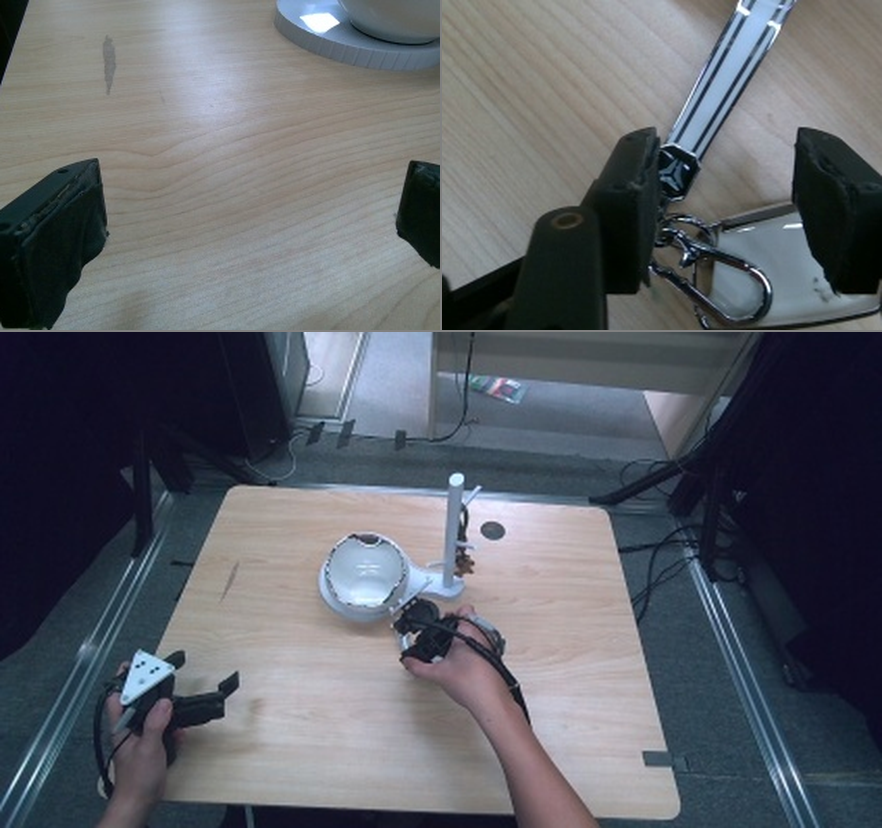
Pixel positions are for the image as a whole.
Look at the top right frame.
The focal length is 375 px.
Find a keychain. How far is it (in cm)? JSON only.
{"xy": [712, 258], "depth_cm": 12.6}
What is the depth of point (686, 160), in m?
0.131
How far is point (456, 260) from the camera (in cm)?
13.1
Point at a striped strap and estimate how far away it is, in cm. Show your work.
Pixel: (738, 60)
Edges: (701, 72), (740, 93)
Span in pixels = √((740 - 701)² + (93 - 72)²) = 44 px
Actual span ≈ 1.5 cm
Distance from the camera = focal length × actual span / span in pixels = 375 × 1.5 / 44 = 12.8 cm
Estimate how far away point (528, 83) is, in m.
0.139
